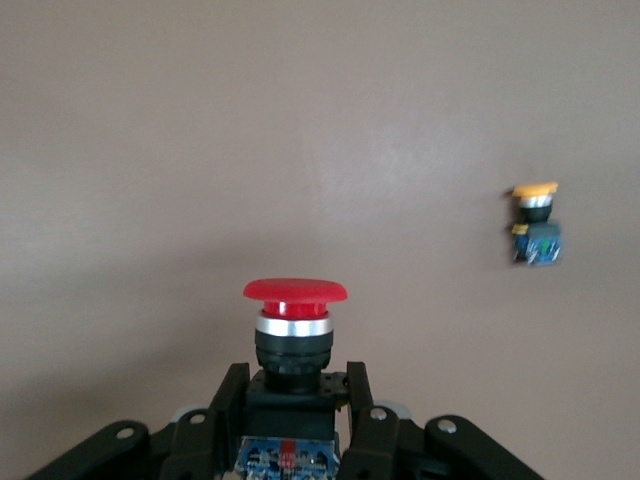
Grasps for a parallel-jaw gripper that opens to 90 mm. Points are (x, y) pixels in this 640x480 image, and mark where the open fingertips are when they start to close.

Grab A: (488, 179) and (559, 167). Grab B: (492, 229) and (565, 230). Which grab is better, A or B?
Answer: B

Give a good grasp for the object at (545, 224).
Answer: [[501, 227], [555, 221]]

